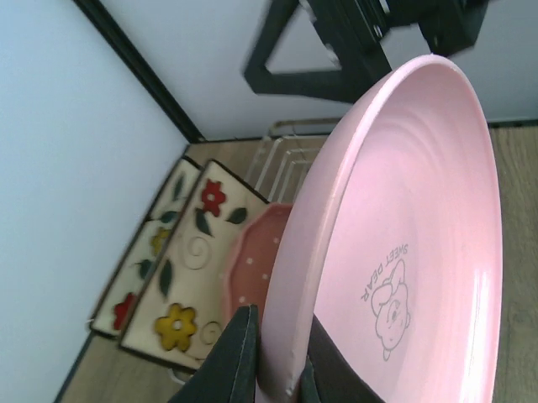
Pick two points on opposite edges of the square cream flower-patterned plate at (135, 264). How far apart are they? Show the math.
Physical size ≈ 20.5 cm
Edge pixels: (100, 333), (190, 159)
Apparent size = √((190 − 100)² + (333 − 159)²) = 196 px
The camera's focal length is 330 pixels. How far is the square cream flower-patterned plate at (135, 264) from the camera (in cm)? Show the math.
Distance = focal length × physical size / apparent size = 330 × 20.5 / 196 = 34.5 cm
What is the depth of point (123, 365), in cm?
52.9
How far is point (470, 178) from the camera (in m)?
0.180
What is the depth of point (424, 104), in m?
0.141
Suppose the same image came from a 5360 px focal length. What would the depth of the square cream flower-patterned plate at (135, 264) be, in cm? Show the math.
Distance = focal length × physical size / apparent size = 5360 × 20.5 / 196 = 560.6 cm
